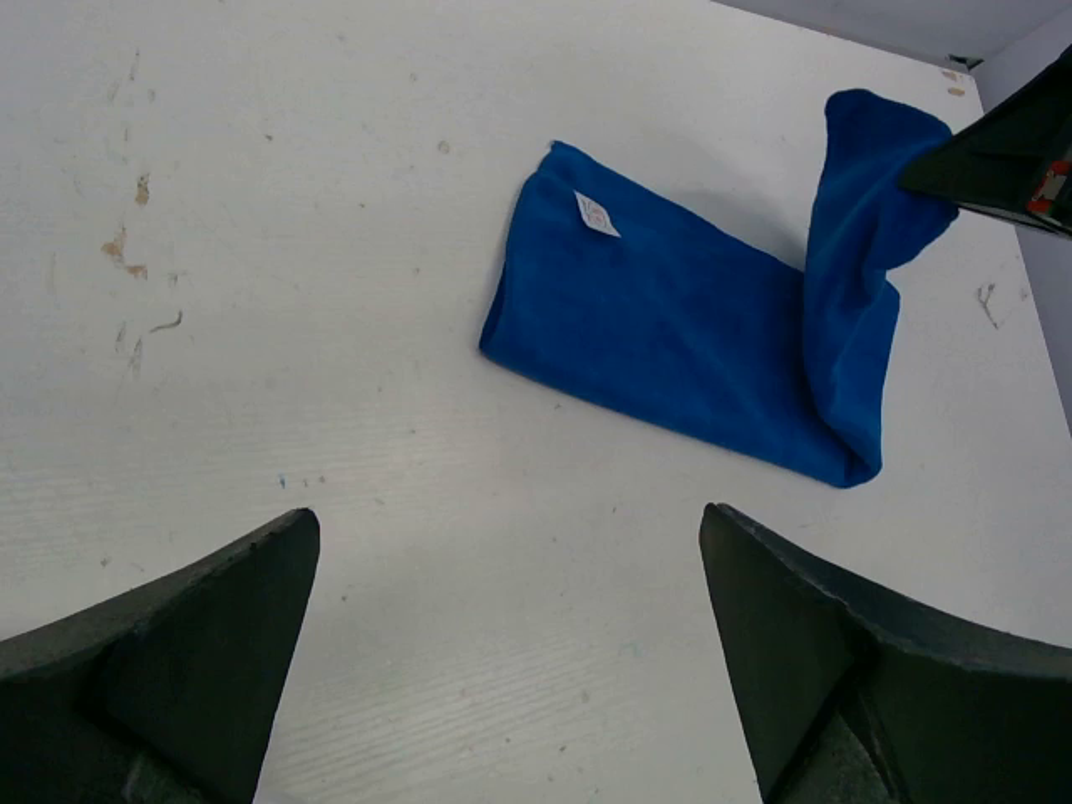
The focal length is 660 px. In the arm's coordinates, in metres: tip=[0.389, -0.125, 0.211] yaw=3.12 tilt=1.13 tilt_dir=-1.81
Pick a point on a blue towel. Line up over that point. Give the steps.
Blue towel: pixel (645, 314)
Where the gripper would land: (354, 540)
Offset right in the image ≈ 0.174 m
Offset up in the image ≈ 0.149 m
Image right, in the arm's axes = (cos(yaw), sin(yaw)) = (cos(3.12), sin(3.12)) = (-1.000, 0.022)
Image up, in the arm's axes = (-sin(yaw), cos(yaw)) = (-0.022, -1.000)
Move = offset right · image right + offset up · image up = 0.174 · (-1.000, 0.022) + 0.149 · (-0.022, -1.000) = (-0.177, -0.145) m
New position = tip + move = (0.389, -0.125) + (-0.177, -0.145) = (0.212, -0.270) m
Distance to move = √((-0.177)² + (-0.145)²) = 0.229 m
Already lined up (within 0.02 m)? 0.229 ≥ 0.02, so no
